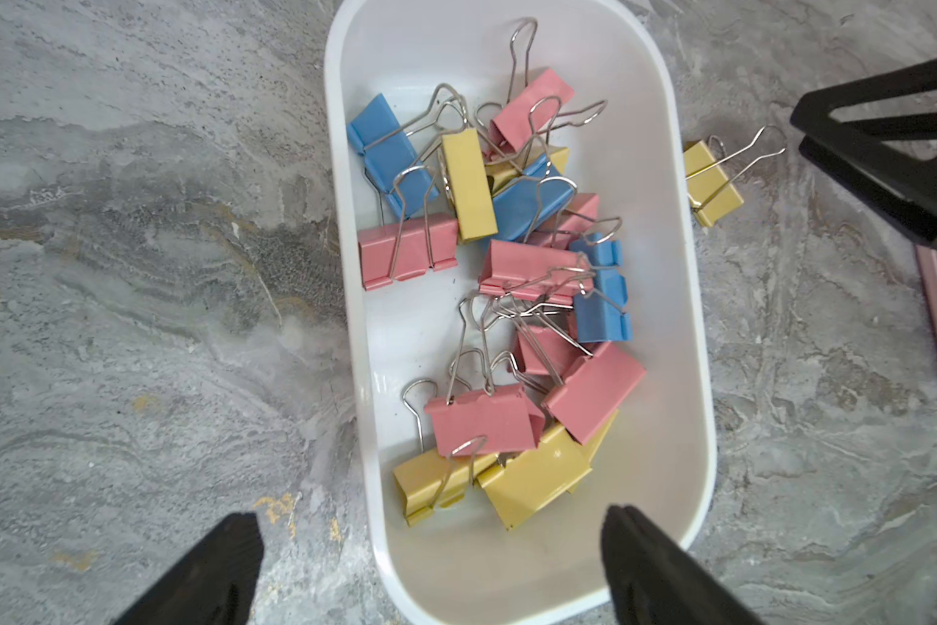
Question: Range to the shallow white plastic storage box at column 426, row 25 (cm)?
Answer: 17.7 centimeters

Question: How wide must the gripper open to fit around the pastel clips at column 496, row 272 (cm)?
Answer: 2.6 centimeters

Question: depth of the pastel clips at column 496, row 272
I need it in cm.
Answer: 19.1 centimeters

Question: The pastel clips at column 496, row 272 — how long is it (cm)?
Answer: 5.5 centimeters

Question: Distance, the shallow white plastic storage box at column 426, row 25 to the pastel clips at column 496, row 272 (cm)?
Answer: 10.5 centimeters

